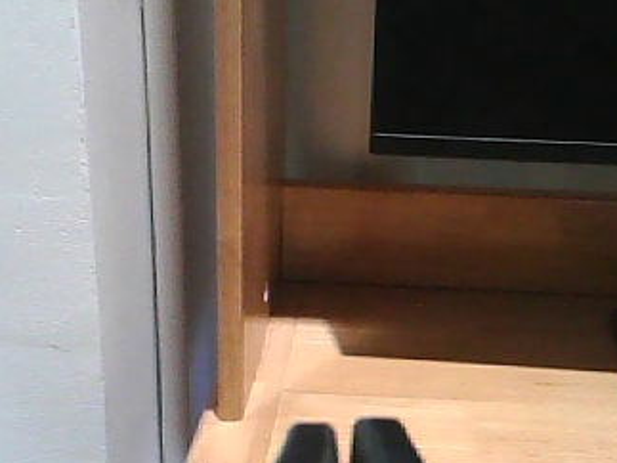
How far does the camera sit from the spot at (60, 383)? Reply in plain English.
Answer: Estimated at 548 millimeters.
How far does the camera sit from the spot at (130, 266)? Reply in plain English.
Answer: Estimated at 582 millimeters.
How far does the camera sit from the spot at (140, 253)? Reply in plain English.
Answer: Estimated at 598 millimeters.
